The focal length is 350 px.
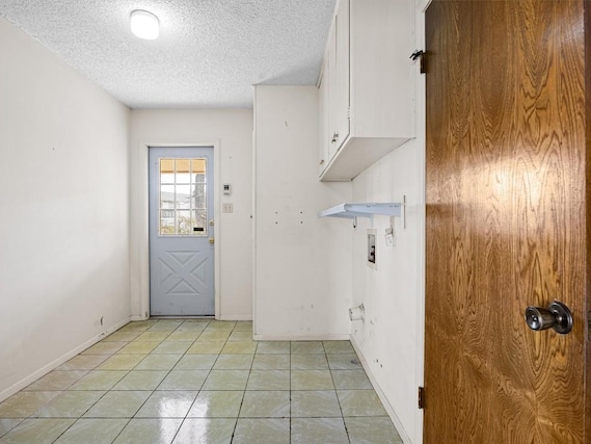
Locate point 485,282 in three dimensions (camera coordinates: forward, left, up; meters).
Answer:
(1.08, -0.58, -0.19)

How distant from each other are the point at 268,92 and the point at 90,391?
2755mm

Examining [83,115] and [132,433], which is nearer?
[132,433]

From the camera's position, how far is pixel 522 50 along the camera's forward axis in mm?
903

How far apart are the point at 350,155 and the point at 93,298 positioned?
269 centimetres

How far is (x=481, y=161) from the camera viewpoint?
3.59ft

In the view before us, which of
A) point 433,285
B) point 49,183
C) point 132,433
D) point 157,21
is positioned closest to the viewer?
point 433,285

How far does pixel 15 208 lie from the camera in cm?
233

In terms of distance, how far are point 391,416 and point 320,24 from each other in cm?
244

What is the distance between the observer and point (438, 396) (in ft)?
4.61

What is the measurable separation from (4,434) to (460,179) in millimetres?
2527

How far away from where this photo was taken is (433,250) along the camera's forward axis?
146 cm

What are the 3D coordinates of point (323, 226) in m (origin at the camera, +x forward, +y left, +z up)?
(3.34, -0.27, -0.04)

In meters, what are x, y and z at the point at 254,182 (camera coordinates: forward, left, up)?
(3.31, 0.38, 0.37)

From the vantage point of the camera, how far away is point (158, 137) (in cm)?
403

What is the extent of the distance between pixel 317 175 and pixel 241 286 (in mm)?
1582

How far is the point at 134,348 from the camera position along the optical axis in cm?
310

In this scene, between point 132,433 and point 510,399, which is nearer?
point 510,399

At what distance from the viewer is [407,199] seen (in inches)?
67.9

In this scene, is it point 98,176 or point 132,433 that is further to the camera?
point 98,176

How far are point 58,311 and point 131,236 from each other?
1.36 metres

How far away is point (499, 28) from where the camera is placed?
1006 mm

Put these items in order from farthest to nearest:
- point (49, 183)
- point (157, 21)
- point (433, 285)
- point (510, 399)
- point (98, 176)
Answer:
point (98, 176) → point (49, 183) → point (157, 21) → point (433, 285) → point (510, 399)
